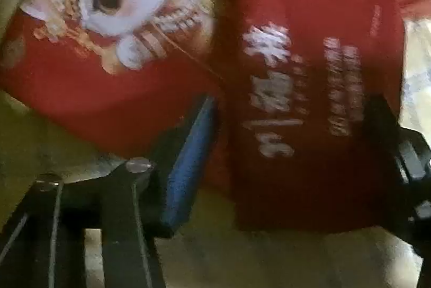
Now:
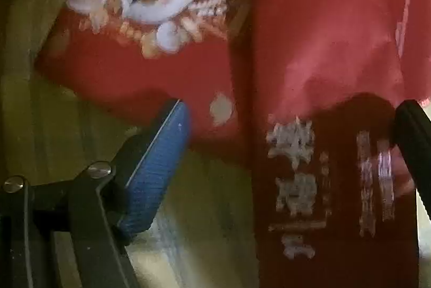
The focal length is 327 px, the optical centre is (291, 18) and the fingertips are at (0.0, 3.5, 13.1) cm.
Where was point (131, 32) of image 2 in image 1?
[90, 44]
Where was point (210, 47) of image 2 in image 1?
[174, 65]
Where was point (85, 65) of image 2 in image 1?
[42, 78]
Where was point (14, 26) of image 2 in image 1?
out of view
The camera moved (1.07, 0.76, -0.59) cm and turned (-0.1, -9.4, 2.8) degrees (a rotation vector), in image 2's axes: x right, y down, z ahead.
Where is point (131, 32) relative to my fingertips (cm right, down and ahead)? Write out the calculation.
Same point in image 1: (90, 44)
Lens distortion: too large to triangulate
Depth ≈ 13.6 cm
Right of the camera ≈ -7.3 cm
Down from the camera ≈ 0.6 cm
From the fingertips = (right, down, depth) - fingertips = (-7.3, 0.6, 13.6) - (0.0, 3.5, 13.1) = (-7.3, -2.9, 0.5) cm
Is that point where the fingertips would close? no
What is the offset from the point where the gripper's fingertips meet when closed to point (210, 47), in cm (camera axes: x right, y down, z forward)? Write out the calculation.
Same point in image 1: (174, 65)
Lens distortion: too large to triangulate
Depth ≈ 13.8 cm
Right of the camera = (x - centre x) × depth / focal length = (210 - 291) × 13.8 / 327 = -3.4 cm
Down from the camera = (y - centre y) × depth / focal length = (47 - 18) × 13.8 / 327 = 1.2 cm
From the fingertips = (right, down, depth) - fingertips = (-3.4, 1.2, 13.8) - (0.0, 3.5, 13.1) = (-3.4, -2.3, 0.7) cm
Is that point where the fingertips would close? no
